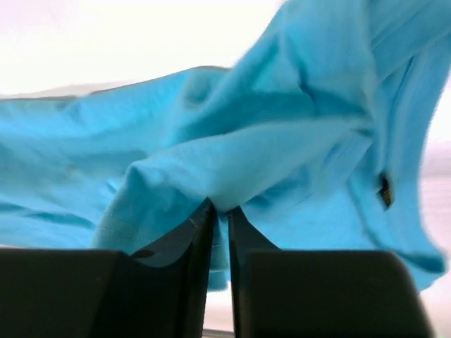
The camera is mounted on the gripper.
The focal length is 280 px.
1. How far are the pincers' tips from the cloth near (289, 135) in cm?
About 5.2 cm.
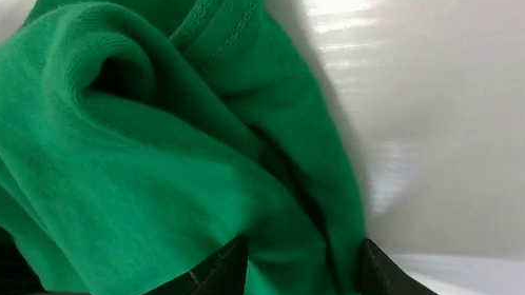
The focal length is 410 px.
2. How far are the pincers' tips from the cloth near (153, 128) in cm?
About 6.5 cm.
